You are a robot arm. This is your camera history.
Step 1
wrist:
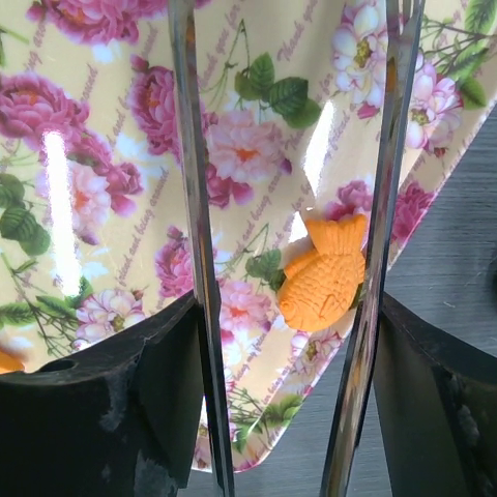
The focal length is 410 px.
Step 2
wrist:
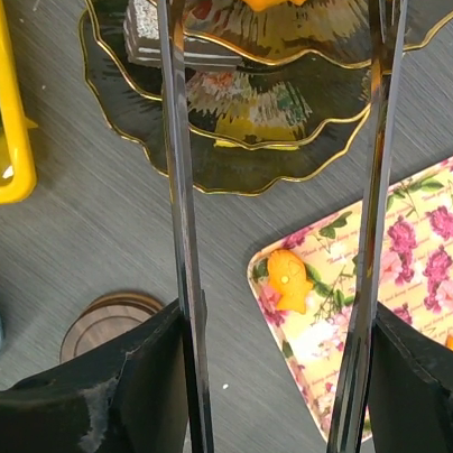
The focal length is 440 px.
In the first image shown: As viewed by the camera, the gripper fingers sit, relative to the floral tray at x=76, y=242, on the right.
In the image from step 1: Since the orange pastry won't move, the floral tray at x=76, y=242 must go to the right in the image to meet it.
